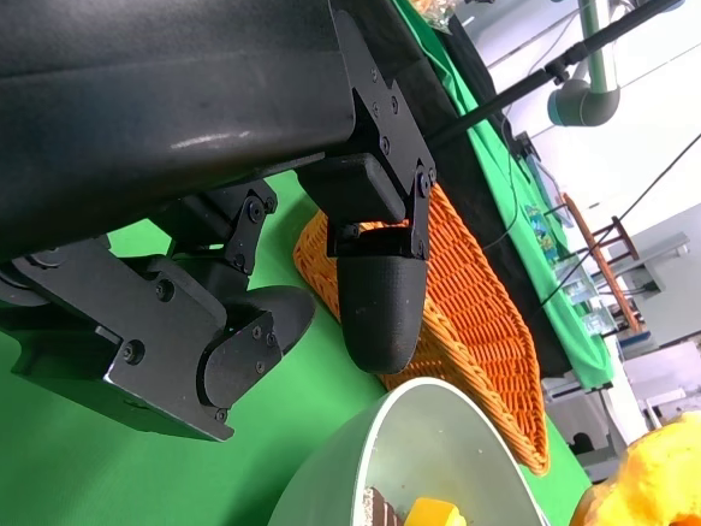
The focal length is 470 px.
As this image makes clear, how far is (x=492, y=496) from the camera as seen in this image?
30.7 cm

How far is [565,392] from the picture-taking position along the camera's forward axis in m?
1.057

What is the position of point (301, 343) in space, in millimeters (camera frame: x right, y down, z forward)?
(-34, 56, 327)

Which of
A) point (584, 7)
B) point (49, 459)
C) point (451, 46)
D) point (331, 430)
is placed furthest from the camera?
point (584, 7)

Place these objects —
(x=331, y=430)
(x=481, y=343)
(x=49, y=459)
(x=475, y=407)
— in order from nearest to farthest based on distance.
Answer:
(x=49, y=459), (x=475, y=407), (x=331, y=430), (x=481, y=343)

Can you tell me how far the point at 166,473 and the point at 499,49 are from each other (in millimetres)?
1862

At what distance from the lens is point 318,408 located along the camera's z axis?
312mm

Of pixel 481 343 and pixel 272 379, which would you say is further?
pixel 481 343

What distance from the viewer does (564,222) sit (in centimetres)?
137.0

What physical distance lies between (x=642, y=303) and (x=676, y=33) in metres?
1.045

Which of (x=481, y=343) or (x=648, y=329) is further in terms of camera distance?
(x=648, y=329)

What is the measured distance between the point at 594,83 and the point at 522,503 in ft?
4.452

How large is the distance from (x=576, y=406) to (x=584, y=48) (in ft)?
5.688

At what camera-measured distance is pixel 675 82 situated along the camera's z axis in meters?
1.712

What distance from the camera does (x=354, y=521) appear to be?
0.145 m

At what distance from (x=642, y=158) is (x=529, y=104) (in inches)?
20.05

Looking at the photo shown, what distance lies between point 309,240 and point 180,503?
199 mm

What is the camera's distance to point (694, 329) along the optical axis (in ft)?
3.884

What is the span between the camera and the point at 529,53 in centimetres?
171.0

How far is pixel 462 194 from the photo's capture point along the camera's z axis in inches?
35.43

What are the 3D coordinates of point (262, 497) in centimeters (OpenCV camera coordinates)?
(-4.6, 12.3, 24.6)

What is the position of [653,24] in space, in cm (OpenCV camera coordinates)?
(108.6, -85.4, 163.9)

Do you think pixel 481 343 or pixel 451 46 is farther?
pixel 451 46
